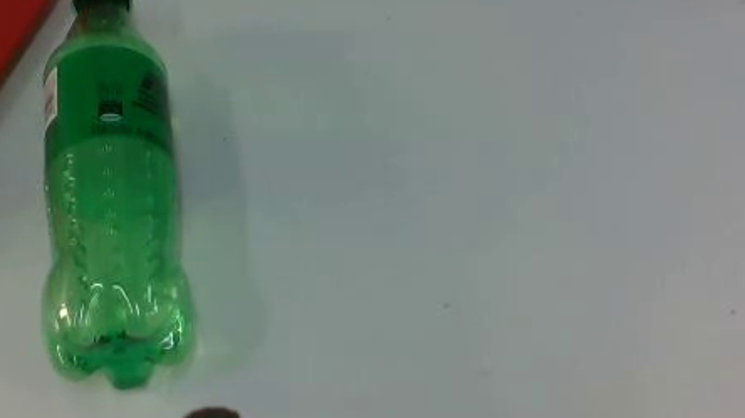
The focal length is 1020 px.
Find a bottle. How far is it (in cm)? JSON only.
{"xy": [116, 289], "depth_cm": 42.2}
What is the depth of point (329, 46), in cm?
57.3
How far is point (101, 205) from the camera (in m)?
0.435
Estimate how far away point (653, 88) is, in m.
0.545
